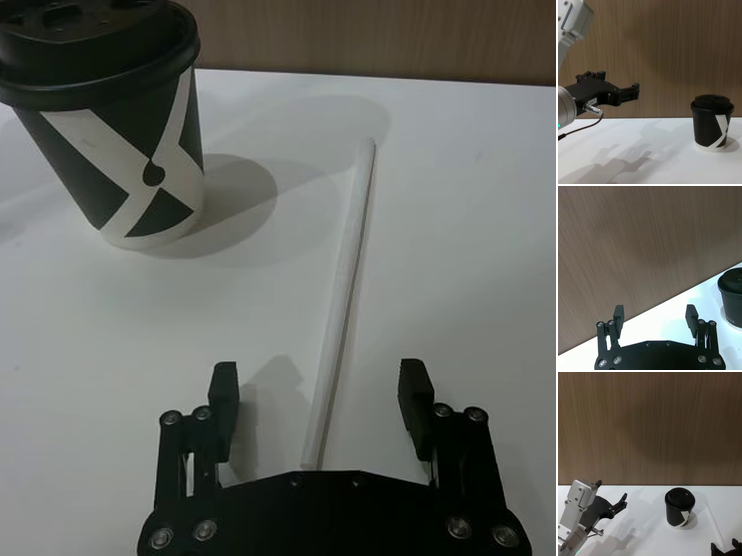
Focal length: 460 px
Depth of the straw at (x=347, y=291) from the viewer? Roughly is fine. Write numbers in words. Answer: twenty-one centimetres
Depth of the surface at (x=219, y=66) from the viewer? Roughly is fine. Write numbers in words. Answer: thirty-nine centimetres
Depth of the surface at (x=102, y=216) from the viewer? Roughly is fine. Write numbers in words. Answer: twenty-two centimetres
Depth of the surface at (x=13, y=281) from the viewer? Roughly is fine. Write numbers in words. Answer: twenty-three centimetres
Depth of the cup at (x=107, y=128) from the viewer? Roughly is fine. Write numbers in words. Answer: eighteen centimetres
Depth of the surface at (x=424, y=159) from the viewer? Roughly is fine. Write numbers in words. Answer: twenty-eight centimetres
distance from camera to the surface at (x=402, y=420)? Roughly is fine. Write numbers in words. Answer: seventeen centimetres
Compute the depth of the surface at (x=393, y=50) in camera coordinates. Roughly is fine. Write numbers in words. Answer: thirty-five centimetres
